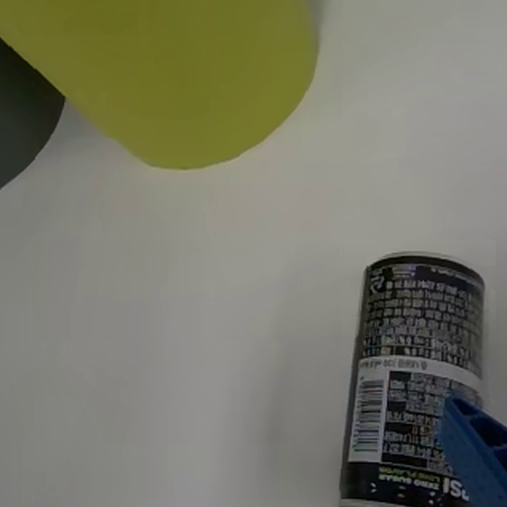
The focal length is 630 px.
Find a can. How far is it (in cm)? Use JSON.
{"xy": [418, 394], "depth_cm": 23.7}
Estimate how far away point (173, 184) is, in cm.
41.7
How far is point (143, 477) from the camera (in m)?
0.324
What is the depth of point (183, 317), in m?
0.363
